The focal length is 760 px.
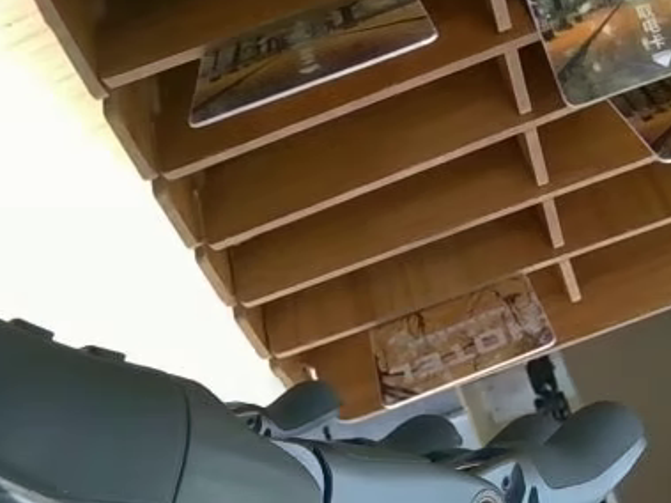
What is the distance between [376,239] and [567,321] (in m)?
0.078

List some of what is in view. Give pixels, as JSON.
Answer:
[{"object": "wooden card rack", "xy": [510, 146]}]

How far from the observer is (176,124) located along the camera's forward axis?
219 mm

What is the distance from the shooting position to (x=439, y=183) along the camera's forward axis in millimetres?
238

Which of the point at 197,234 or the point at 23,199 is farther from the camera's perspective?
the point at 23,199

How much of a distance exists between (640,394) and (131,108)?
272 mm

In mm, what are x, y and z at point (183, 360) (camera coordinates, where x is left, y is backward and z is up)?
(102, -533, -74)

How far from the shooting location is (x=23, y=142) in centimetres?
32.8

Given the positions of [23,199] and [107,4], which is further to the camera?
[23,199]

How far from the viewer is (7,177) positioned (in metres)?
0.344

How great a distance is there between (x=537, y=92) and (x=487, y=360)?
0.260 ft

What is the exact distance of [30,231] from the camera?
0.380 metres

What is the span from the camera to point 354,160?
0.224 meters

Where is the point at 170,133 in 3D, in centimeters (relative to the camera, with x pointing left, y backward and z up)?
(4.5, -21.8, 3.3)

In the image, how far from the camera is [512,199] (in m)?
0.229

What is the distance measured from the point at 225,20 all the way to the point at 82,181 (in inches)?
7.34

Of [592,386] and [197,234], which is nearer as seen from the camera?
[197,234]

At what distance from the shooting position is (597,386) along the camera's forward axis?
1.219 feet
